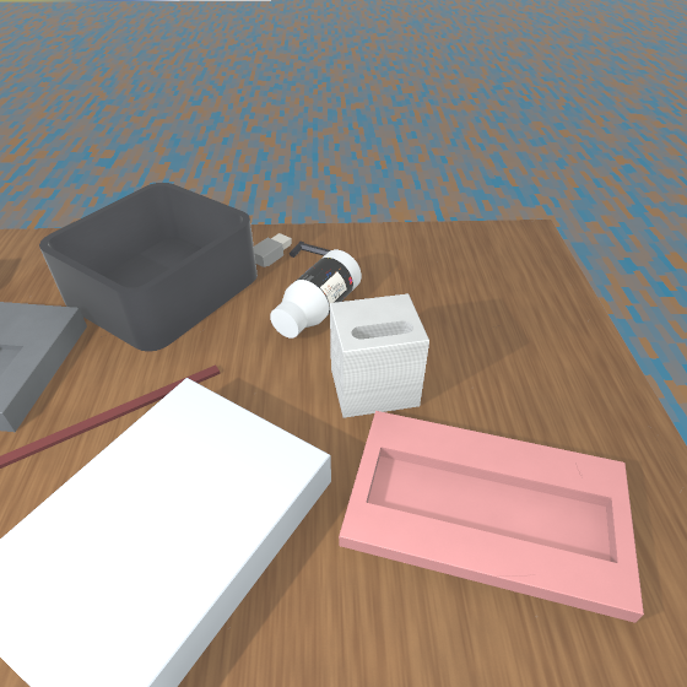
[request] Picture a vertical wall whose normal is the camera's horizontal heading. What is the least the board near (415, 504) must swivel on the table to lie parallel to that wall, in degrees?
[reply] 15
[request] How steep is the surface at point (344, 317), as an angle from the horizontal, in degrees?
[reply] 0
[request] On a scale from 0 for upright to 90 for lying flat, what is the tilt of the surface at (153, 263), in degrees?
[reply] 90
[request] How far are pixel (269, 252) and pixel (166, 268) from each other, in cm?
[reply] 10.7
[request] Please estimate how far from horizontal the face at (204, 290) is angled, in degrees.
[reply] 90
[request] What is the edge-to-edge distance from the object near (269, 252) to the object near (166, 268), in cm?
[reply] 0.6
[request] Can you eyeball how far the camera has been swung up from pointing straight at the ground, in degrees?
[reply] 47
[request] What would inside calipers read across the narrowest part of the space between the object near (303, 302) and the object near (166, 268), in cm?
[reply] 5.8
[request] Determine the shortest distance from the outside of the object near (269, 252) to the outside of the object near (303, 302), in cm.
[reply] 6.1
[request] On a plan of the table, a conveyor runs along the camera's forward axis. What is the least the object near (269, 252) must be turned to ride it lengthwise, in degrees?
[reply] 36
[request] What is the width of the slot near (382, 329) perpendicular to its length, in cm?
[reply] 1.4
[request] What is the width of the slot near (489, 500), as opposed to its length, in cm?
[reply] 4.5
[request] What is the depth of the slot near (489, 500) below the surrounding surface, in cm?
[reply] 1.1
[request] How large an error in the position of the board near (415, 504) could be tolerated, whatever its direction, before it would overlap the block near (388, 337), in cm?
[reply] 0.7
